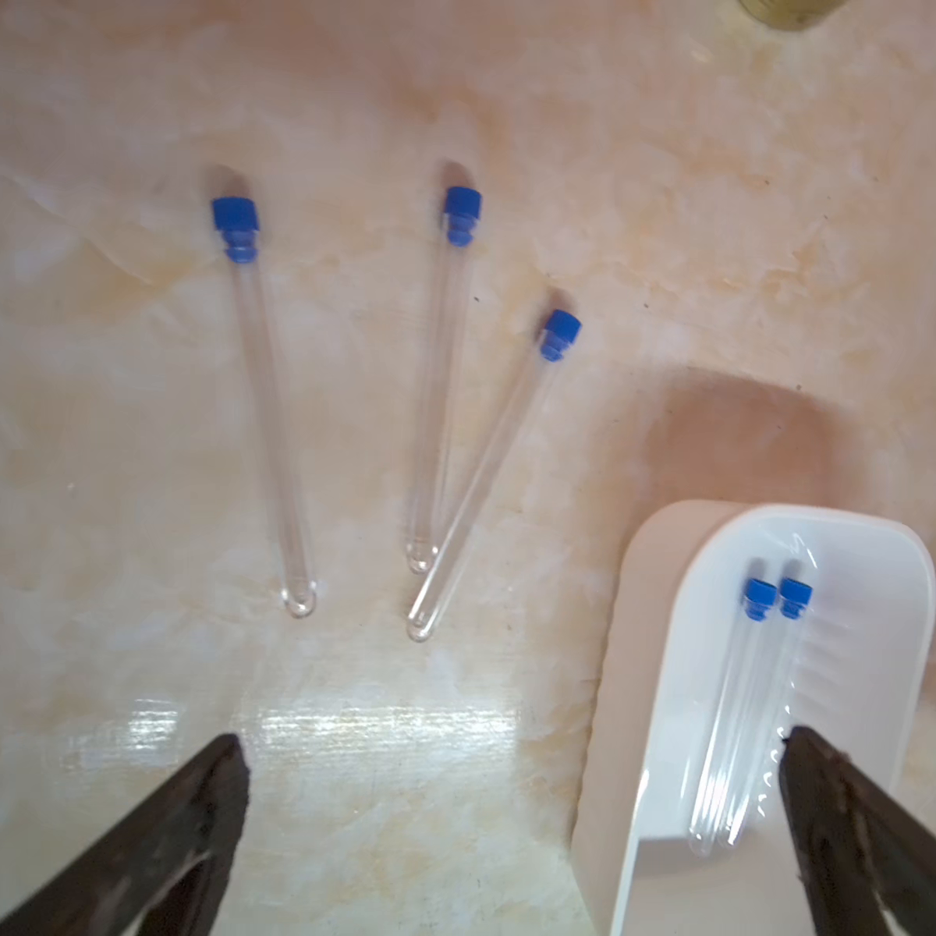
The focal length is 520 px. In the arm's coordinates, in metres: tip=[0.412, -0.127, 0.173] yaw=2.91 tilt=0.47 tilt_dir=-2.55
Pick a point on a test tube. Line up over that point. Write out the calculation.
Test tube: pixel (558, 333)
Going straight down, the gripper lands at: (394, 530)
Gap right in the picture ≈ 0.076 m
Gap up in the picture ≈ 0.086 m
Picture right, in the arm's axes = (cos(yaw), sin(yaw)) = (cos(2.91), sin(2.91)) = (-0.973, 0.230)
Picture up, in the arm's axes = (-sin(yaw), cos(yaw)) = (-0.230, -0.973)
Move = gap right * picture right + gap up * picture up = 0.076 * (-0.973, 0.230) + 0.086 * (-0.230, -0.973) = (-0.094, -0.066) m
Target = tip + move = (0.412, -0.127) + (-0.094, -0.066) = (0.318, -0.193) m
Distance to move = sqrt((-0.094)^2 + (-0.066)^2) = 0.115 m
Lined up before the move (within 0.02 m)? 0.115 >= 0.02, so no
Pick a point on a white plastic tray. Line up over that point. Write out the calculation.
White plastic tray: pixel (652, 888)
Going straight down, the gripper lands at: (394, 530)
Gap right in the picture ≈ 0.148 m
Gap up in the picture ≈ -0.223 m
Picture right, in the arm's axes = (cos(yaw), sin(yaw)) = (cos(2.91), sin(2.91)) = (-0.973, 0.230)
Picture up, in the arm's axes = (-sin(yaw), cos(yaw)) = (-0.230, -0.973)
Move = gap right * picture right + gap up * picture up = 0.148 * (-0.973, 0.230) + (-0.223) * (-0.230, -0.973) = (-0.093, 0.251) m
Target = tip + move = (0.412, -0.127) + (-0.093, 0.251) = (0.319, 0.124) m
Distance to move = sqrt((-0.093)^2 + 0.251^2) = 0.268 m
Lined up before the move (within 0.02 m)? 0.268 >= 0.02, so no
